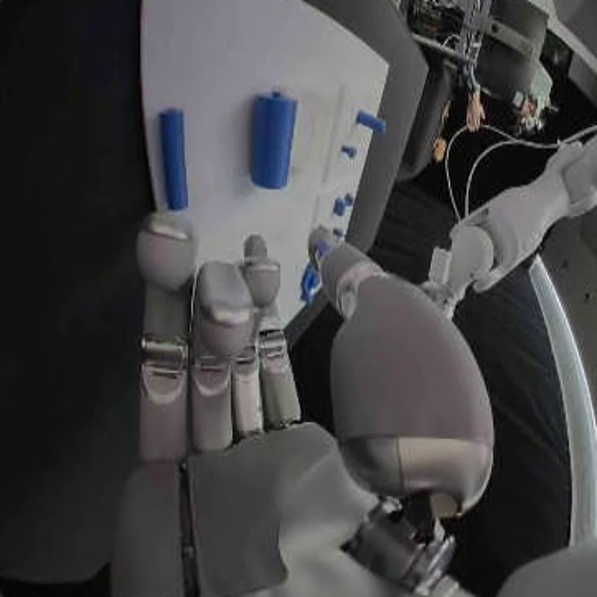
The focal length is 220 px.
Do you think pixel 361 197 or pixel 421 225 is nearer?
pixel 361 197

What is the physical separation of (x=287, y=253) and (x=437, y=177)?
325.3 cm

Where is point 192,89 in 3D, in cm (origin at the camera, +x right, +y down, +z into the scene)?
(-6.7, -10.5, 10.7)

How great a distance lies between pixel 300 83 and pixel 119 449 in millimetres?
366

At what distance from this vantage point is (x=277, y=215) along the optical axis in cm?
24.9

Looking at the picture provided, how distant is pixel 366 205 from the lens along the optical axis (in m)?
0.55

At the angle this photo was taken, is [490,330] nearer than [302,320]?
No

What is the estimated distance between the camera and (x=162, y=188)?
0.12 meters

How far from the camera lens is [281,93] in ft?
0.54

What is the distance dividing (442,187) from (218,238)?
11.141ft

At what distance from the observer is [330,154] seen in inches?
10.69

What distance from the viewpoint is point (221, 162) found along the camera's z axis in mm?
155

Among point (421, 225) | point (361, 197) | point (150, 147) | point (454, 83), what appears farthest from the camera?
point (421, 225)

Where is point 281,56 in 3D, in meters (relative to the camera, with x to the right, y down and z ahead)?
(-0.015, -0.161, 0.142)

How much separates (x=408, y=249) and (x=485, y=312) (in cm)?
76.5

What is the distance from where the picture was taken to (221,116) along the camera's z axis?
134 millimetres

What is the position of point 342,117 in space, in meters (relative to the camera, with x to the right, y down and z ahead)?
(0.057, -0.190, 0.252)

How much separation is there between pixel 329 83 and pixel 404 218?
80.05 inches

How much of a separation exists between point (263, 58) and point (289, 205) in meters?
0.14

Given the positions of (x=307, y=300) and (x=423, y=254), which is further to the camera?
(x=423, y=254)

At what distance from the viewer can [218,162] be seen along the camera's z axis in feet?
0.50

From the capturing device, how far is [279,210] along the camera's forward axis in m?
0.24

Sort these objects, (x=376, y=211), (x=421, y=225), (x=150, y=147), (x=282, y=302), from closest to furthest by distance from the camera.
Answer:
(x=150, y=147) < (x=282, y=302) < (x=376, y=211) < (x=421, y=225)
